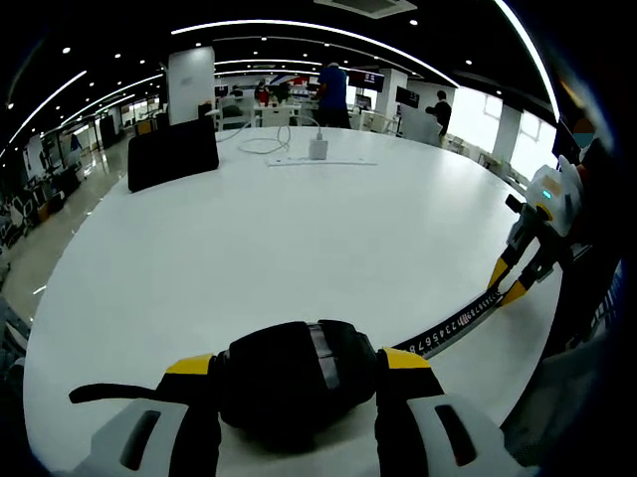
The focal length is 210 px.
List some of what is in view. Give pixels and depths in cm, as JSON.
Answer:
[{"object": "black tape measure case", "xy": [300, 382], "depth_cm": 6.7}, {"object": "blade", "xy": [450, 329], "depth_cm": 15.9}]

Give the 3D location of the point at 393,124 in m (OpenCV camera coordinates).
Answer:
(2.103, -3.075, 4.169)

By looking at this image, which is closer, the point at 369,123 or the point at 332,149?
the point at 332,149

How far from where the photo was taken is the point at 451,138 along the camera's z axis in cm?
400.8

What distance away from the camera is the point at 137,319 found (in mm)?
151

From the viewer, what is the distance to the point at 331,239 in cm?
26.0

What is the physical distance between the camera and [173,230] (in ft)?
0.84

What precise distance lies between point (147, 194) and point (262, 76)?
23.549 ft

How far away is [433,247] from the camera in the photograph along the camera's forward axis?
26.6 centimetres

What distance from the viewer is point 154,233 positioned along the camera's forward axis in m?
0.25

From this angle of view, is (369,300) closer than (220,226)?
Yes

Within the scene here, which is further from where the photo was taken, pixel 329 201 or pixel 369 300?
pixel 329 201

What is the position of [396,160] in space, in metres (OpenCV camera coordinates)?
(0.292, -0.297, 0.603)

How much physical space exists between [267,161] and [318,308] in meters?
0.40

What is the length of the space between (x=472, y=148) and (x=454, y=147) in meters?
0.52

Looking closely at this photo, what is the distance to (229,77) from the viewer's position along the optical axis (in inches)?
176.92

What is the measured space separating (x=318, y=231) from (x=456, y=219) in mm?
297

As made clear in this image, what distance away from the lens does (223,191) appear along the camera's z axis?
13.55 inches
